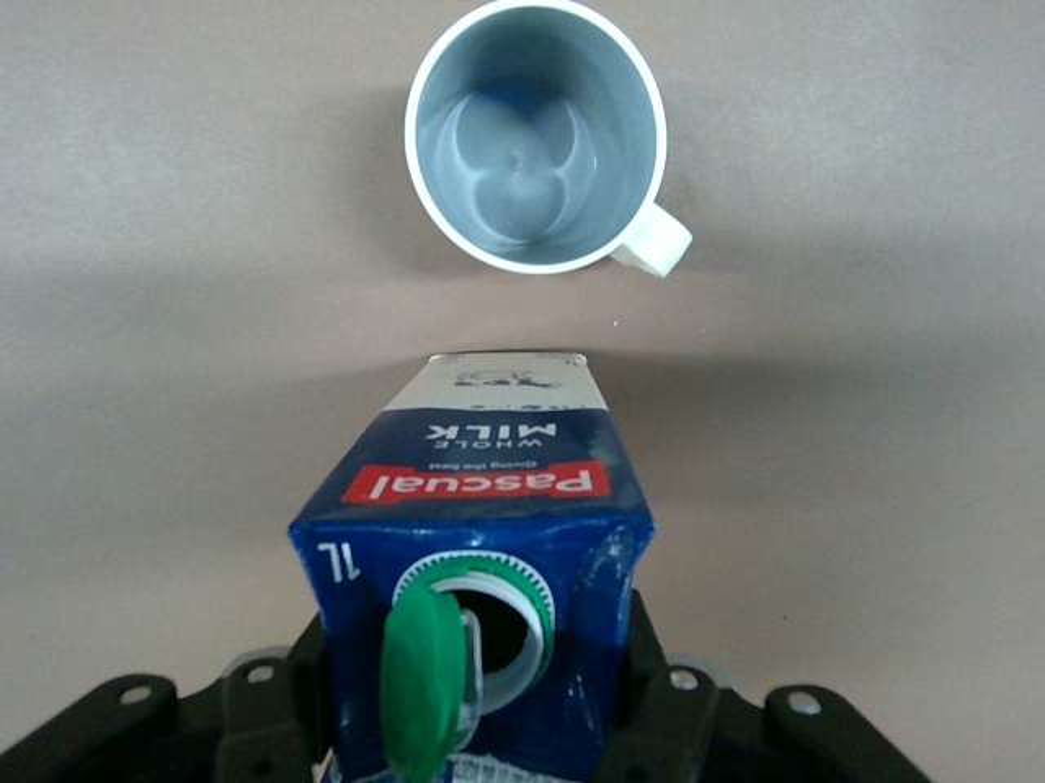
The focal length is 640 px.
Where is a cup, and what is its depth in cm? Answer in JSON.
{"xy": [538, 136], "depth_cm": 28.3}
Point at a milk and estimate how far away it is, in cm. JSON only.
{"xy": [490, 490], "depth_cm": 13.4}
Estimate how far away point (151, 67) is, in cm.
26.4
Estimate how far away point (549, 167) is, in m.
0.288
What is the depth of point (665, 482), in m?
0.337
